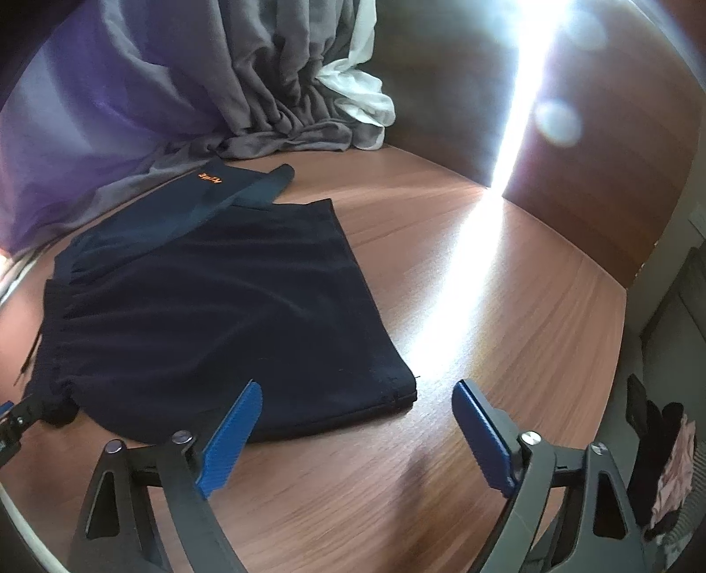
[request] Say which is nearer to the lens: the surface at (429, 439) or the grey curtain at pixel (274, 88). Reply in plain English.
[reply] The surface at (429, 439) is closer.
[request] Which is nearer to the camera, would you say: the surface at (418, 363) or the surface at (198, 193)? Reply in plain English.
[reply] The surface at (418, 363), by the look of it.
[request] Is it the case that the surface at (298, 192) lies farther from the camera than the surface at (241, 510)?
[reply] Yes.
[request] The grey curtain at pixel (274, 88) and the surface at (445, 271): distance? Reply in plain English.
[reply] Looks like 40.4 cm.
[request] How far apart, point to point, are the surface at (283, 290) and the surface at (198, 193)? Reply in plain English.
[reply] I'd say 23.7 cm.
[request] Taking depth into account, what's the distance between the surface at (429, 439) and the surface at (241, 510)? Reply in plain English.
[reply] About 10.3 cm apart.
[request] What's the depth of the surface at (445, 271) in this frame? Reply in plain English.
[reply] The depth is 21.5 cm.
